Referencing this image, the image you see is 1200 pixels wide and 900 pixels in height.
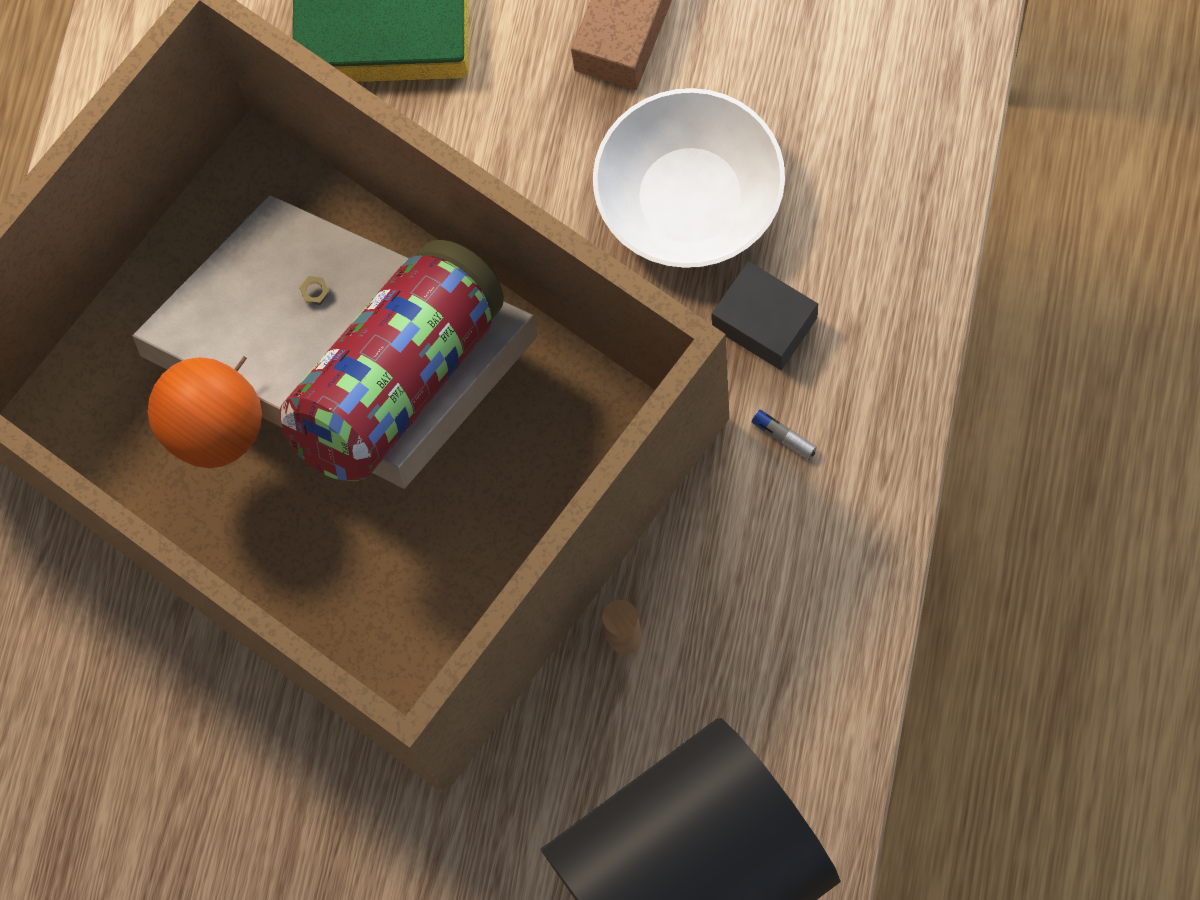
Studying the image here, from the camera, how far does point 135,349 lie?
1757 mm

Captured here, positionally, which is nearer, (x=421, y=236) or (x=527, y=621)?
(x=527, y=621)

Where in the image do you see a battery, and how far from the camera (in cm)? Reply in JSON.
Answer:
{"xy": [784, 434], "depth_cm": 170.7}

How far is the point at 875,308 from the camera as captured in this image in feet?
5.701

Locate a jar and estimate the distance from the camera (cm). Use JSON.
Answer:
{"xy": [391, 361], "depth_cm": 157.2}

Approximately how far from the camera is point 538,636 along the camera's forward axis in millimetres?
1621

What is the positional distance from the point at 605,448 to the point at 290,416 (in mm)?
241

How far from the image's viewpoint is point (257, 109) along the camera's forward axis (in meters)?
1.786

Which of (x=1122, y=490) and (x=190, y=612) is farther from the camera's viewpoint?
(x=1122, y=490)

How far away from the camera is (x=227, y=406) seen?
160.6cm

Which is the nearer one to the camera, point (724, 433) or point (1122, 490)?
point (724, 433)

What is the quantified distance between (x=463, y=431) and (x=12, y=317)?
292mm

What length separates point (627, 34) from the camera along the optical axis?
176.3 centimetres

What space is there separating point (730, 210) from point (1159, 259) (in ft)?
2.633

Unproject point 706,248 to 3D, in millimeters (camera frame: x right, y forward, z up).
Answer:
(69, 1745, 131)

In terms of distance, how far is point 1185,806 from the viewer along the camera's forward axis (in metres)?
2.302

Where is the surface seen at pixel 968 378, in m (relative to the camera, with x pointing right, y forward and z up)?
(0.332, 2.420, 0.064)

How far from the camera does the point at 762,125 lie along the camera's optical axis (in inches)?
68.49

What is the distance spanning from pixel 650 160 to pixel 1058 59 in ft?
2.782
